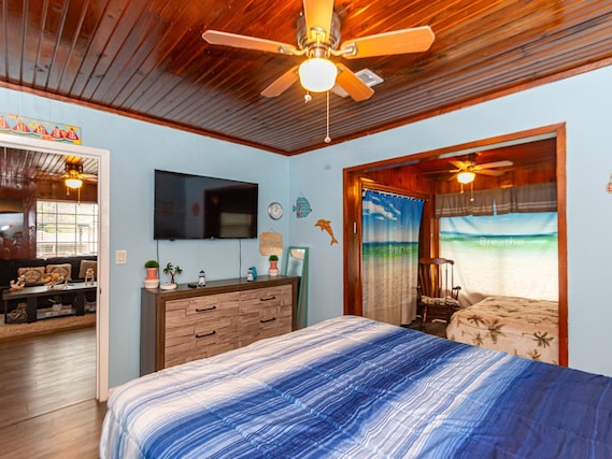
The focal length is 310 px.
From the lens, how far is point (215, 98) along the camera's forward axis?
250 cm

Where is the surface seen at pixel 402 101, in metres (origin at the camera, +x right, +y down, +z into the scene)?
(0.79, -1.04, 2.49)

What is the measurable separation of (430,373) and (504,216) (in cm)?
363

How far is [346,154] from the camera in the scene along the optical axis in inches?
135

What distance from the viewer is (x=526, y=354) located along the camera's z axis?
2664 millimetres

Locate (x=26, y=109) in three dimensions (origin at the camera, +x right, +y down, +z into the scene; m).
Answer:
(-2.10, -0.91, 2.42)

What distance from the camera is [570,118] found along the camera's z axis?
1993 millimetres

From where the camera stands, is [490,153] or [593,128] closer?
[593,128]

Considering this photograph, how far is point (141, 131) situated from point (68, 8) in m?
1.47

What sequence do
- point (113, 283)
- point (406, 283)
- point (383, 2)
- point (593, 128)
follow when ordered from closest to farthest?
1. point (383, 2)
2. point (593, 128)
3. point (113, 283)
4. point (406, 283)

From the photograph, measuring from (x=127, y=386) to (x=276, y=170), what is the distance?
3083 millimetres

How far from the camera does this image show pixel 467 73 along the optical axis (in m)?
2.03

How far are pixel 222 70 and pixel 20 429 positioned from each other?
111 inches

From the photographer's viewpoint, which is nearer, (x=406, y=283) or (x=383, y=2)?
(x=383, y=2)

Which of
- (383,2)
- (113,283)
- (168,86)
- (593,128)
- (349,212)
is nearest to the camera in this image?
(383,2)

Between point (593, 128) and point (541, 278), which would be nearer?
point (593, 128)

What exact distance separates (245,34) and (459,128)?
5.93 ft

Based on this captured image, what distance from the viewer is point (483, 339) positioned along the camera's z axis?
9.53 ft

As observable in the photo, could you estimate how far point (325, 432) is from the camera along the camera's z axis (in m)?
0.98

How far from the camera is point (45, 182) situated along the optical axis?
6385mm

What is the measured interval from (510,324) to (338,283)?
1.69m

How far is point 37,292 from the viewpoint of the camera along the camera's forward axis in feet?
15.7

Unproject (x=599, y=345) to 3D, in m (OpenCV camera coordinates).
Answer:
(1.84, 0.73, 1.87)
